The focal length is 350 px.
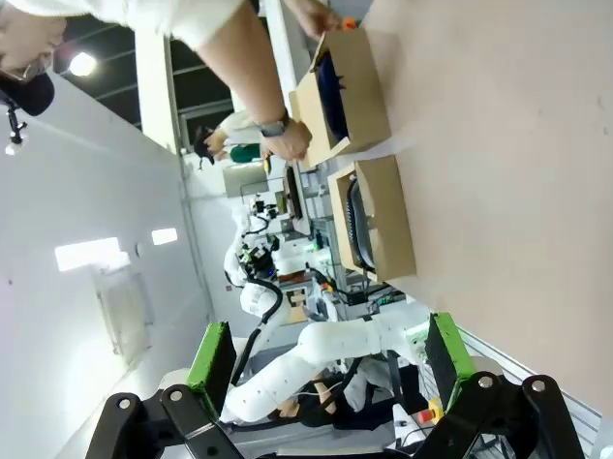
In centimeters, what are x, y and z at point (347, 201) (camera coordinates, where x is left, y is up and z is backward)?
(-9.8, 6.7, -84.8)

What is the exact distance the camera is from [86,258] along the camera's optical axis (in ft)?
7.343

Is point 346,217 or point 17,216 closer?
point 346,217

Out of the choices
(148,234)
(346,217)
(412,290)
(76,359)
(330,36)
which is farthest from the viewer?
(148,234)

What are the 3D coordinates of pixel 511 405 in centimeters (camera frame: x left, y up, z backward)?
(-6.0, -5.1, -8.1)

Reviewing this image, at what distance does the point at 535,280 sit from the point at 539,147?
144 millimetres

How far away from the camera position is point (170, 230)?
15.125 feet

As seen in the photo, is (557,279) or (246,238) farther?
(246,238)

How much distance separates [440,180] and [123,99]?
5.821 metres

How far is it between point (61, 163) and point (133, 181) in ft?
4.809

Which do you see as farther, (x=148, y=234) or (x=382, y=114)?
(x=148, y=234)

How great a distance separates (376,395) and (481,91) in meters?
3.163

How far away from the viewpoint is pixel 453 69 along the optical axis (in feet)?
1.300

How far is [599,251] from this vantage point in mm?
228

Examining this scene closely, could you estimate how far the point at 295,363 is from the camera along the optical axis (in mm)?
922

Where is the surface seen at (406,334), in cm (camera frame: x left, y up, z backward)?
(-28.2, -29.6, -93.8)

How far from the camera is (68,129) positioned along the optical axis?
219.6 centimetres

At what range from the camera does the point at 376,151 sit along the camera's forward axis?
30.27 inches

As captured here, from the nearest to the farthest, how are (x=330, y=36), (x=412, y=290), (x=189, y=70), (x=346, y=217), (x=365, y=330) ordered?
(x=330, y=36) → (x=412, y=290) → (x=346, y=217) → (x=365, y=330) → (x=189, y=70)

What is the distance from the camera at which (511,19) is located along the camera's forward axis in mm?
263

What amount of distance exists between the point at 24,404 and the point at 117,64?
17.708 ft

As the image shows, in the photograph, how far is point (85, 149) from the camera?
8.149 ft

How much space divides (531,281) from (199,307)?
5364mm
